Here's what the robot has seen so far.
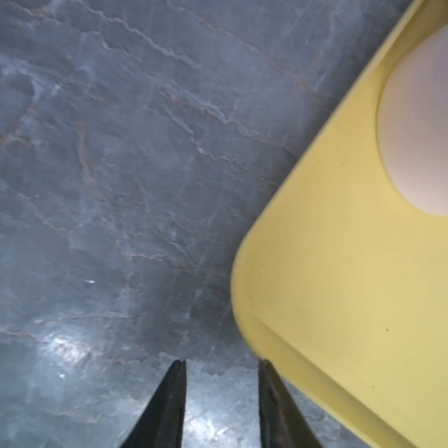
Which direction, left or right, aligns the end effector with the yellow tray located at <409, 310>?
I'm going with right.
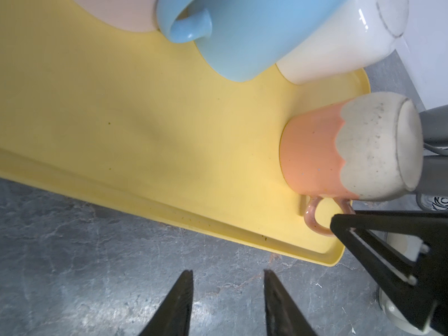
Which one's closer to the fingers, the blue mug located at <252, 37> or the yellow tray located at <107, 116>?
It's the yellow tray that's closer.
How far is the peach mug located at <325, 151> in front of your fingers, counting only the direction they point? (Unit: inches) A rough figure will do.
3 in in the pointing direction.
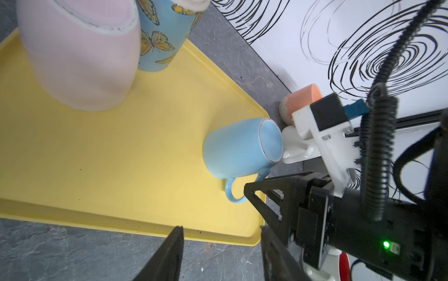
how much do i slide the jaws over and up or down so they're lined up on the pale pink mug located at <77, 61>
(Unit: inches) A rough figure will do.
Needs 4 in left and 3 in up to point at the pale pink mug located at <77, 61>.
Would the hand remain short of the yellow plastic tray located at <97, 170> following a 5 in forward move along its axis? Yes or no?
no
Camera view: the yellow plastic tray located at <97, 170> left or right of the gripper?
Left, no doubt.
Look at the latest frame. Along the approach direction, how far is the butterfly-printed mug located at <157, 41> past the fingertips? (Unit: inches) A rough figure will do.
5 in more.
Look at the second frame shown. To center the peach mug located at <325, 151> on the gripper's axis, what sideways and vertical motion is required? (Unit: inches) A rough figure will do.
I'd say 3 in right and 1 in up.
